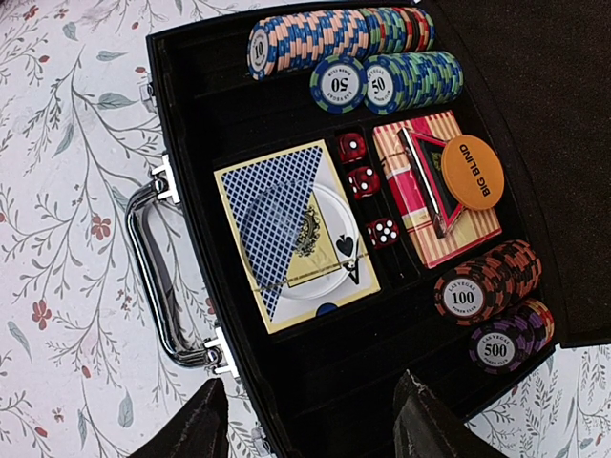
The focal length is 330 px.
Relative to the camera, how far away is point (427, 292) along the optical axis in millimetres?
192

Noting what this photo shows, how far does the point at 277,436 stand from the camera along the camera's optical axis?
0.140m

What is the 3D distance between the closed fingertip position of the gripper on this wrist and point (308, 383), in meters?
0.079

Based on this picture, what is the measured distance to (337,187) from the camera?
0.581 feet

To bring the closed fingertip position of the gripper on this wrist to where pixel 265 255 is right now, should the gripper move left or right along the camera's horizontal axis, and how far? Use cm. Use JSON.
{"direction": "left", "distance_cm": 2.2}

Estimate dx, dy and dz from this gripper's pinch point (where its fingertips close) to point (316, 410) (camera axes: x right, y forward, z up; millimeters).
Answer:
(4, 64, -47)

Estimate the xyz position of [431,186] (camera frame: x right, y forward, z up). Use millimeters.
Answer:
(71, 177, 23)

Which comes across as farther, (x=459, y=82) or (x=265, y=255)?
(x=459, y=82)

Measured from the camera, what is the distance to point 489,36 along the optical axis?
0.584 ft

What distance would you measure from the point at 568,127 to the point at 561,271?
10.0 cm

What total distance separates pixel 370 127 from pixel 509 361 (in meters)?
0.175

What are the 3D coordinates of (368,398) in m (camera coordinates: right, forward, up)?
(0.035, 0.165, -0.097)

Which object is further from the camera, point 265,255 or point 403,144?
point 403,144

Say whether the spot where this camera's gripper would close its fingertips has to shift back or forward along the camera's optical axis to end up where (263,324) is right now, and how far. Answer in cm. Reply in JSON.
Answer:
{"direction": "forward", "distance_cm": 6.4}

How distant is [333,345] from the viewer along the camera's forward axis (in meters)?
0.177

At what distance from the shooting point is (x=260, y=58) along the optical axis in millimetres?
182

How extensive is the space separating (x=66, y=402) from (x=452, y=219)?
26.9 cm

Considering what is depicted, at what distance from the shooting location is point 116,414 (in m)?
0.156

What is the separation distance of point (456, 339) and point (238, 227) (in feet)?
0.476

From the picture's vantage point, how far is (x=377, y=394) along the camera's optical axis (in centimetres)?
16.6

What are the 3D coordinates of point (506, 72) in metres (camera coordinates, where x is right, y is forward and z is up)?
(0.138, 0.179, 0.107)

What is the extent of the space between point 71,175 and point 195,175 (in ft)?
0.338

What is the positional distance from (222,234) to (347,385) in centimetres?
10.8

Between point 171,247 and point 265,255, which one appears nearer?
point 265,255

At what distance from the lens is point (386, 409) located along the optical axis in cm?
16.5
